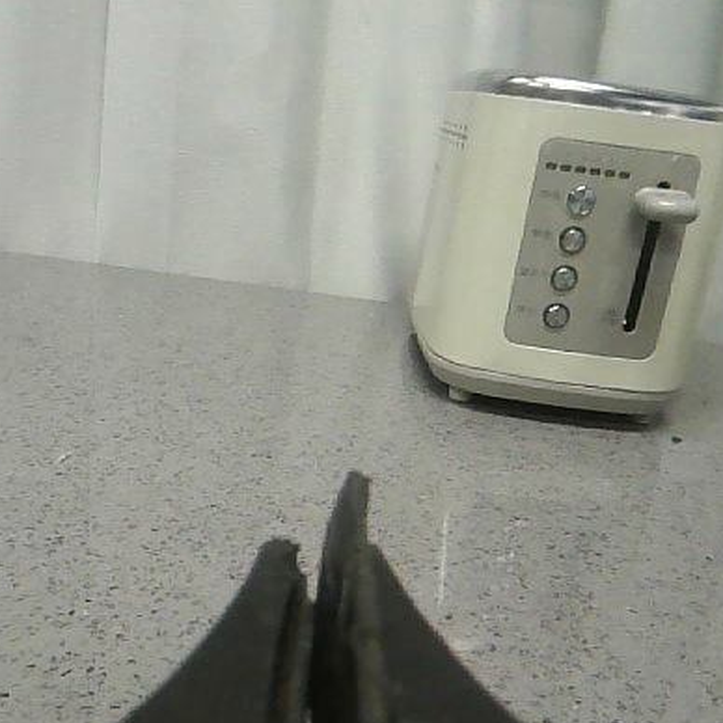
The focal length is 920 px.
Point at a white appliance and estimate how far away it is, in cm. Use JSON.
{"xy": [578, 204], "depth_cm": 47.6}
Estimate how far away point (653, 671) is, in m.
0.30
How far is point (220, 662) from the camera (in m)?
0.09
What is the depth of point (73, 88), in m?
0.71
